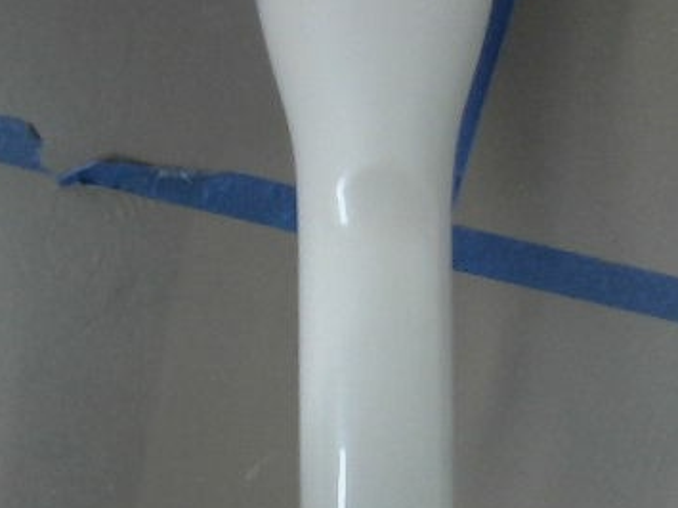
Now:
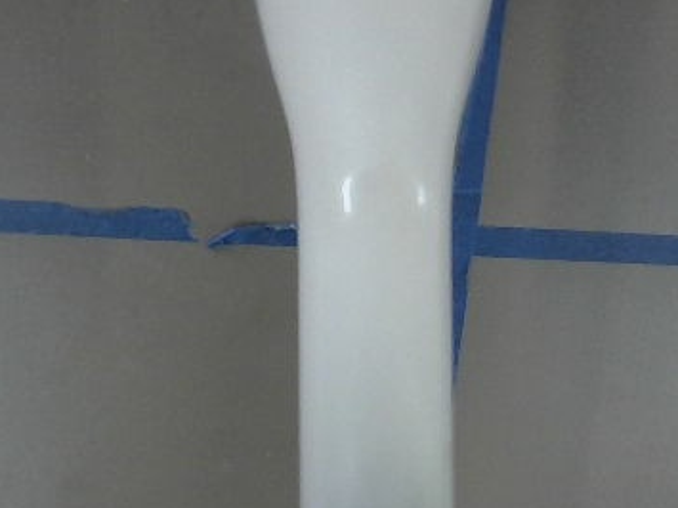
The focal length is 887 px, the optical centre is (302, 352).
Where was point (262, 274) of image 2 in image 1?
[131, 228]
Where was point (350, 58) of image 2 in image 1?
moved
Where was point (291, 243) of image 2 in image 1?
[177, 198]
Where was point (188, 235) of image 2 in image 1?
[34, 160]
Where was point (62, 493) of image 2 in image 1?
out of view
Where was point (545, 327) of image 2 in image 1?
[516, 383]
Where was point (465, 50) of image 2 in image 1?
moved
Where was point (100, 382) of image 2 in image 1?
out of view
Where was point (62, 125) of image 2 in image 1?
out of view
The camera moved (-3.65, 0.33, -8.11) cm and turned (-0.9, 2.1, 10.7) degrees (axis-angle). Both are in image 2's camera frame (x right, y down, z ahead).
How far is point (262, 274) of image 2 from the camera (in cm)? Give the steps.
Same point in image 1: (131, 228)
Lens distortion: small
Corrected for the turn = (131, 228) rotated by (0.9, -2.1, -10.7) degrees = (75, 250)
Parallax in x = 75 - 262 = -187 px
Pixels from centre = 75 - 302 = -227 px
Depth = (focal length · move right - pixels from centre · move ahead) / parallax = (887 · (-3.65) - (-227) · (-8.11)) / (-187) = (-3237.55 - 1840.97) / (-187) = -5078.52 / (-187) = 27.2 cm
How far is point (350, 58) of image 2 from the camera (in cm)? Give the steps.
Same point in image 1: it moved, so can't triangulate
Depth ≈ 12.4 cm
